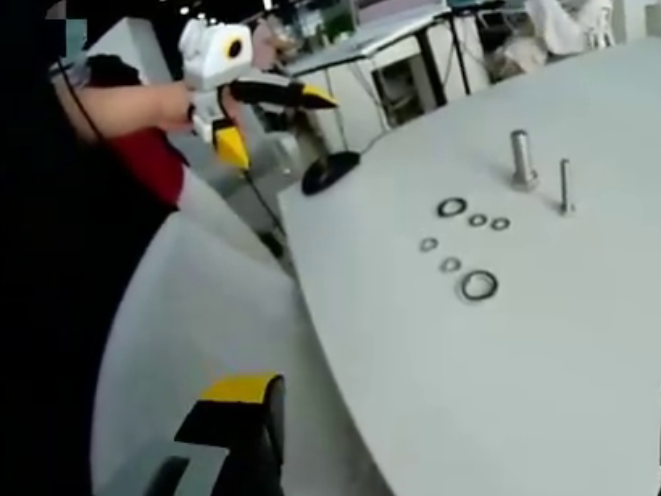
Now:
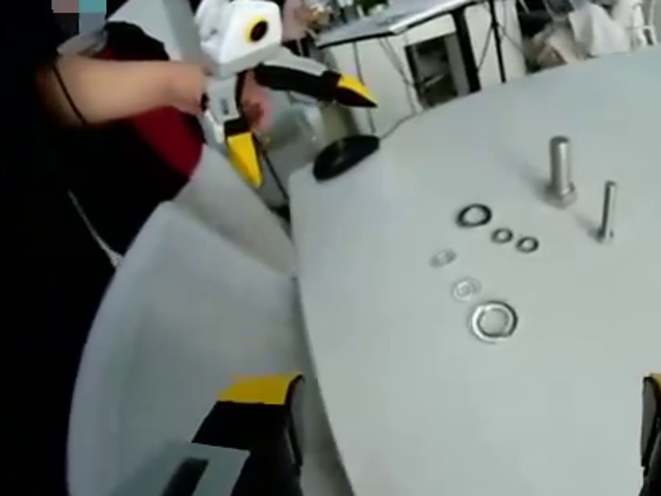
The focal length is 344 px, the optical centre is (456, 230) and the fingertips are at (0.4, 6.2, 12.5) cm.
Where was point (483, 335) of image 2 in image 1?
[468, 299]
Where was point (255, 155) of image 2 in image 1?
[243, 164]
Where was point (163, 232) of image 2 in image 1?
[176, 242]
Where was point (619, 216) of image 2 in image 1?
[579, 191]
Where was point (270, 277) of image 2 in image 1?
[273, 281]
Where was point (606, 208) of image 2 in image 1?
[564, 183]
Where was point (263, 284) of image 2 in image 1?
[268, 287]
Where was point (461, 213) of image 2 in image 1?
[440, 206]
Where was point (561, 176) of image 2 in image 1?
[524, 164]
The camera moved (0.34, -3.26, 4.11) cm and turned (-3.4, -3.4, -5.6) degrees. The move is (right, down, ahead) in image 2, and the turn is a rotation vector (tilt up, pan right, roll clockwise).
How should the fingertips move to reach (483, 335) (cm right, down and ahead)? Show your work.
Same point in image 1: (468, 299)
Lens distortion: small
With the camera's turn undone = (468, 299) rotated by (3.4, 3.4, 5.6) degrees = (482, 280)
Shift in y = 280 - 335 = -55 px
Pixels from centre = 280 - 230 = 50 px
Depth = (focal length · move down - pixels from centre · move ahead) / shift = (344 · (-3.26) - 50 · 4.11) / (-55) = (-1121.44 - 205.5) / (-55) = -1326.94 / (-55) = 24.1 cm
Right of the camera ≈ 1.9 cm
Down from the camera ≈ 7.7 cm
From the fingertips = (right, down, depth) - fingertips = (1.9, 7.7, 24.1) - (0.4, 6.2, 12.5) = (1.5, 1.5, 11.6) cm
Between the fingers? no
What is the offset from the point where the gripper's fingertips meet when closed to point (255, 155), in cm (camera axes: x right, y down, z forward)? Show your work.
Same point in image 1: (243, 164)
Lens distortion: significant, but it mostly cancels in the depth
With the camera's turn undone = (243, 164) rotated by (3.4, 3.4, 5.6) degrees = (276, 126)
Shift in y = 126 - 155 = -29 px
Pixels from centre = 126 - 230 = -104 px
Depth = (focal length · move down - pixels from centre · move ahead) / shift = (344 · (-3.26) - (-104) · 4.11) / (-29) = (-1121.44 - (-427.44)) / (-29) = -694 / (-29) = 23.9 cm
Right of the camera ≈ -16.3 cm
Down from the camera ≈ -6.1 cm
From the fingertips = (right, down, depth) - fingertips = (-16.3, -6.1, 23.9) - (0.4, 6.2, 12.5) = (-16.7, -12.3, 11.4) cm
Between the fingers? no
